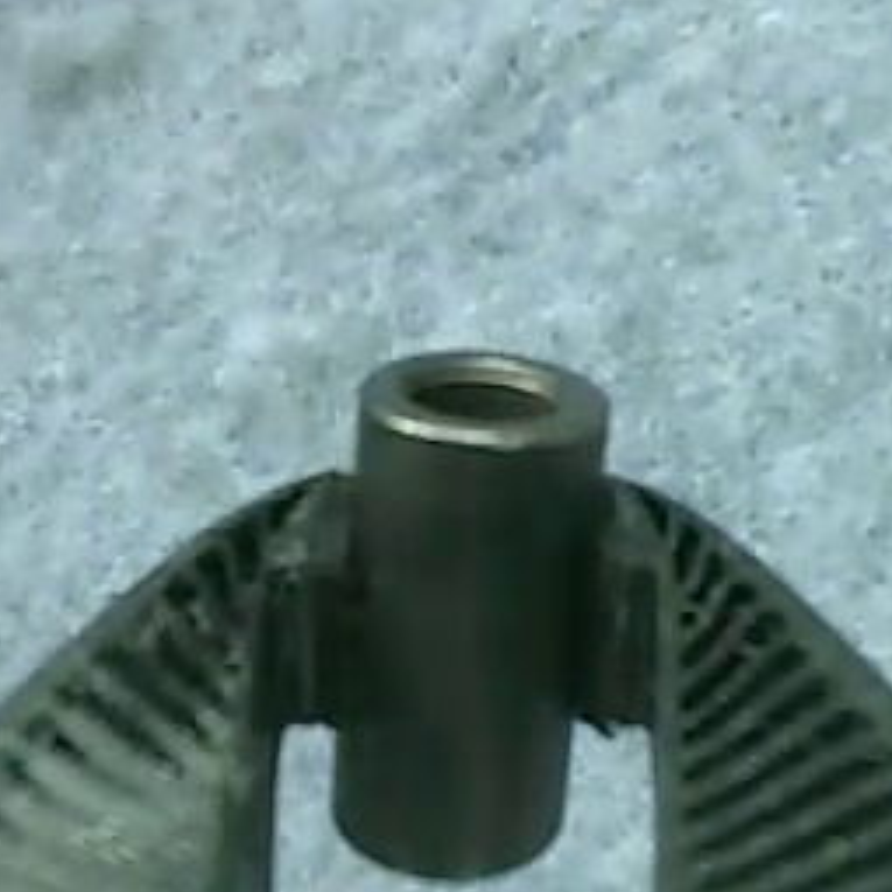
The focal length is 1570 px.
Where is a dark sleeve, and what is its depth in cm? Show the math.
Pixel: (470, 606)
Endpoints: (311, 610), (601, 620)
Size in pixels = √((601 − 311)² + (620 − 610)²) = 290 px
Actual size ≈ 2.1 cm
Depth = focal length × actual size / size in pixels = 1570 × 2.1 / 290 = 11.4 cm
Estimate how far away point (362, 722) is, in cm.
11.7
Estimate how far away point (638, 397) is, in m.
0.169
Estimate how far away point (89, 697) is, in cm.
9.6
